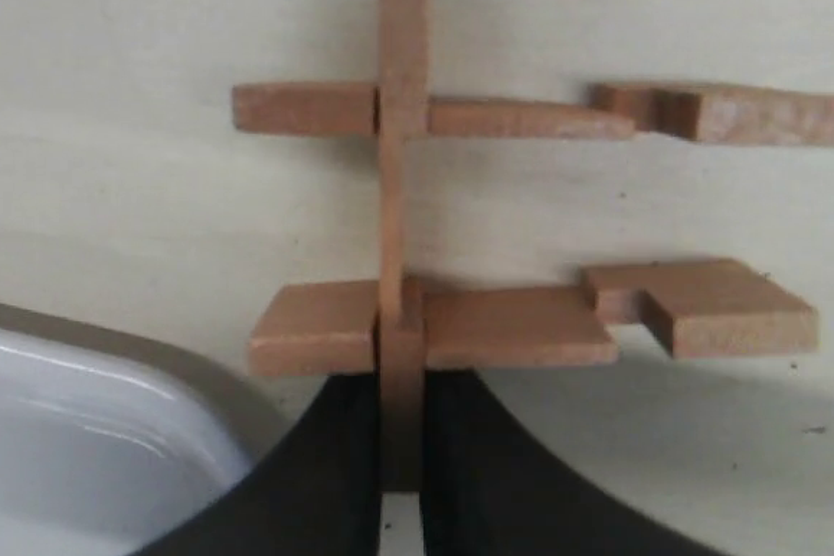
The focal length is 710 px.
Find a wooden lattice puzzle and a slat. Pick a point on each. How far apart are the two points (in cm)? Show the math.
Wooden lattice puzzle: at (713, 307), depth ≈ 9.9 cm
Slat: at (313, 332), depth ≈ 9.7 cm
Difference in the image plane ≈ 5.5 cm
Depth difference = 9.9 - 9.7 = 0.2 cm
Total distance = sqrt(difference in the image plane^2 + depth difference^2) = sqrt(5.5^2 + 0.2^2) = 5.5 cm
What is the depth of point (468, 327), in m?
0.107
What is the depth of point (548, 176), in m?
0.113
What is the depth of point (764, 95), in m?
0.090
